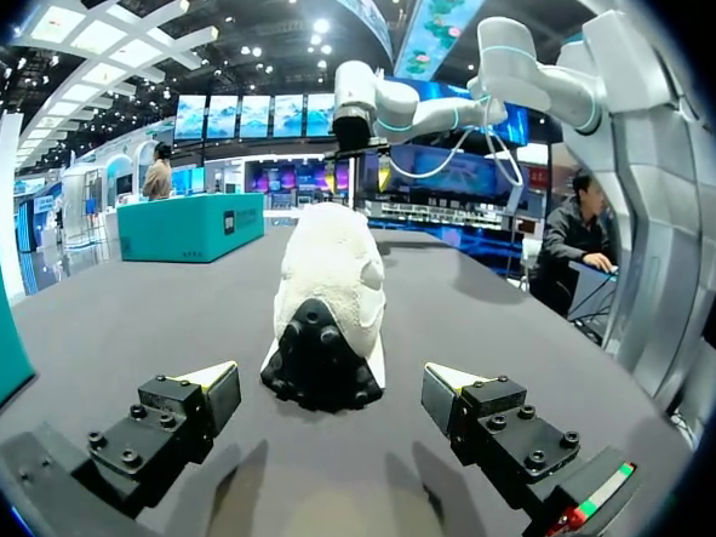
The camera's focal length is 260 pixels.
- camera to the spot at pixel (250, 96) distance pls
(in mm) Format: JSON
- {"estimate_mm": 4297}
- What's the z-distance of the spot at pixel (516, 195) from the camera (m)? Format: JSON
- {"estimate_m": 2.096}
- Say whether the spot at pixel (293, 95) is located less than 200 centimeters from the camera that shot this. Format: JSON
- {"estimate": false}
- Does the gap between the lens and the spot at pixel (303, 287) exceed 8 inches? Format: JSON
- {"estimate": false}
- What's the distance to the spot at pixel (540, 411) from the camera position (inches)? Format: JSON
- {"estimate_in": 5.3}
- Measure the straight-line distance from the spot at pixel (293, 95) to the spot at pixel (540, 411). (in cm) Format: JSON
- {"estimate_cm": 591.7}
